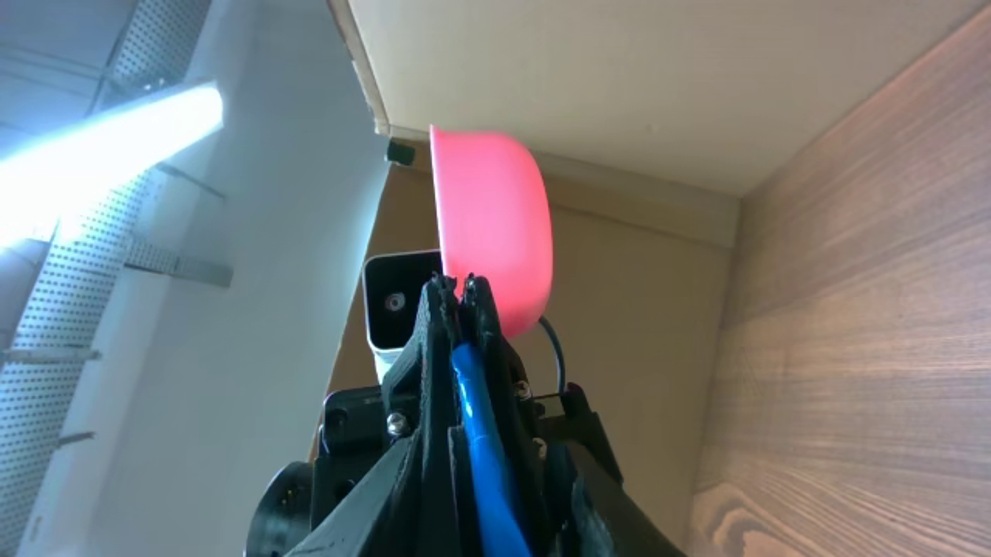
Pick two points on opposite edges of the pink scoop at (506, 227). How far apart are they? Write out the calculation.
True size ≈ 3.3 cm
Edges: (441, 235), (550, 223)
Apparent size = √((550 − 441)² + (235 − 223)²) = 110 px
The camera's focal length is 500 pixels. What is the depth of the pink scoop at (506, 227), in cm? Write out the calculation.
Depth = focal length × true size ÷ apparent size = 500 × 3.3 ÷ 110 = 15.0 cm
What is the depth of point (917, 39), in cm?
56.7
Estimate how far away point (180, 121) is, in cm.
203.8
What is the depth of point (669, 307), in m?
0.987
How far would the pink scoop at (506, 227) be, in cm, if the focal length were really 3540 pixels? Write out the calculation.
Depth = focal length × true size ÷ apparent size = 3540 × 3.3 ÷ 110 = 106.2 cm
